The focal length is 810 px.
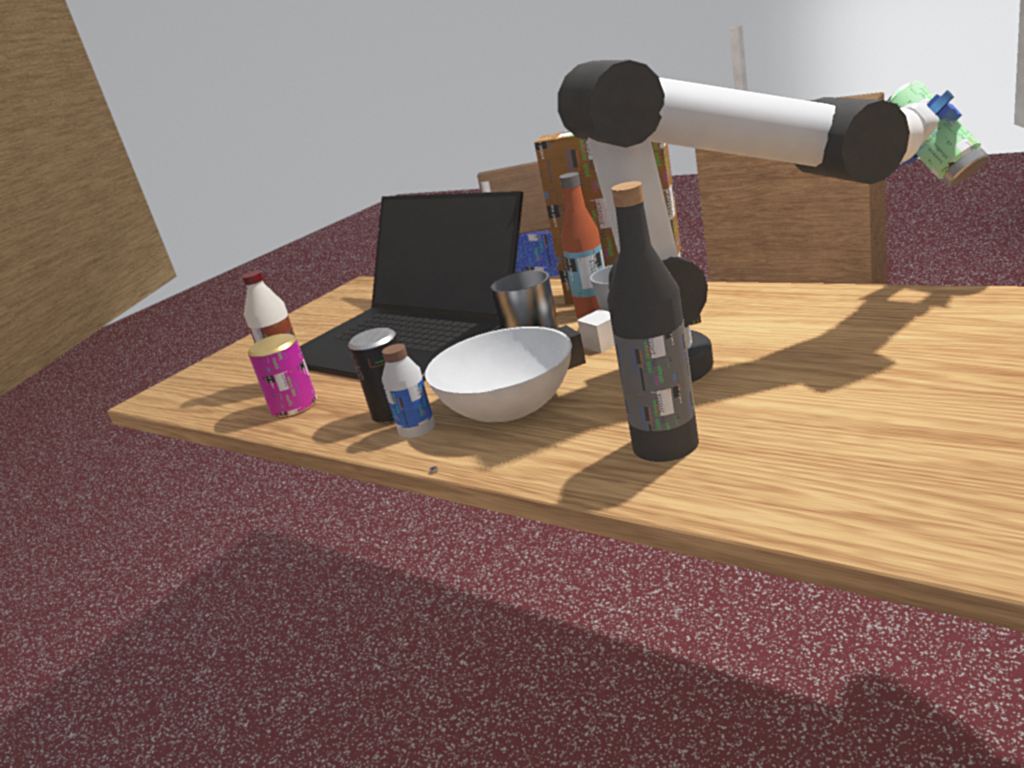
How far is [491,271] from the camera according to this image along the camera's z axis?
139.2 cm

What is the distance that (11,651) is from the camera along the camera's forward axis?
227.7 cm

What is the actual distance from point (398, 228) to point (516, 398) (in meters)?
0.669

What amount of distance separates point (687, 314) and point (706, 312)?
0.242 meters

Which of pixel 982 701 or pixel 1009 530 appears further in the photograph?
pixel 982 701

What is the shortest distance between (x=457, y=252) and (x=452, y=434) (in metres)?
0.484

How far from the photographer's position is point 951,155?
3.498 feet

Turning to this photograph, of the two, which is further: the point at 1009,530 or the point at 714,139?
the point at 714,139

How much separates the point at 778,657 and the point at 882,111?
3.867 feet

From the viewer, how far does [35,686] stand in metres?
2.115

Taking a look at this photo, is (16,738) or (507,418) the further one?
(16,738)

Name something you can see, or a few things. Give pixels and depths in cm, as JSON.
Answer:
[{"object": "mug", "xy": [525, 301], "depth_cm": 120.3}]

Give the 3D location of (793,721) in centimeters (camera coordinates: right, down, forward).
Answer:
(53.5, 64.2, 154.3)

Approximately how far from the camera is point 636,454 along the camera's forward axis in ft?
3.026

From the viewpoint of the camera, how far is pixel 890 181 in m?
4.507

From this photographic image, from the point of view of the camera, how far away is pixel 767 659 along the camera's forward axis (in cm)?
168.9

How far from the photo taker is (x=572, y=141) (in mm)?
1278

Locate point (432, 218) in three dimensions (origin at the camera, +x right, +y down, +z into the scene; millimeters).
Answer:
(-146, -303, 1487)
